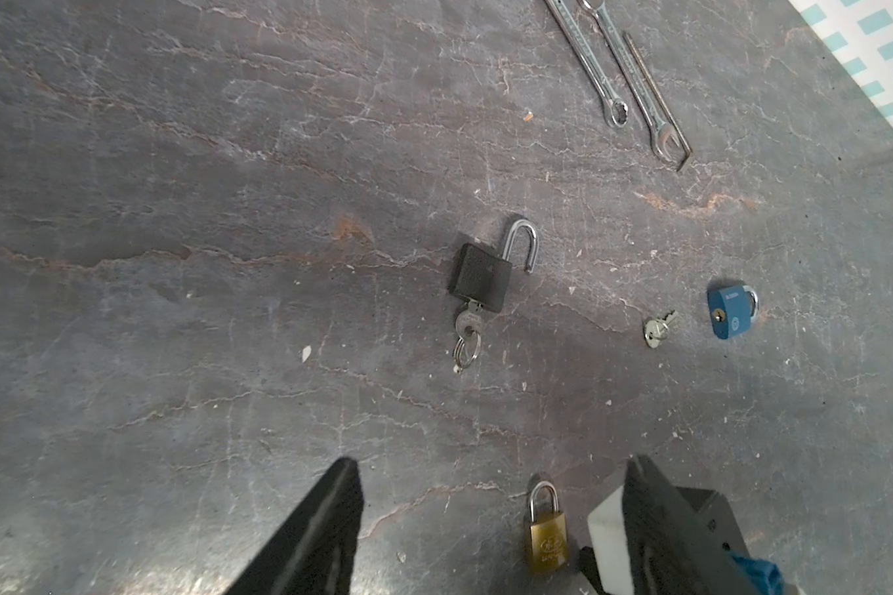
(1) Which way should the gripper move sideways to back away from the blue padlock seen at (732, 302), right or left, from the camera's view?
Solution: left
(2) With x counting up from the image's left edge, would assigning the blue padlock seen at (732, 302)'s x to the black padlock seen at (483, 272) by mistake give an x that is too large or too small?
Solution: too large
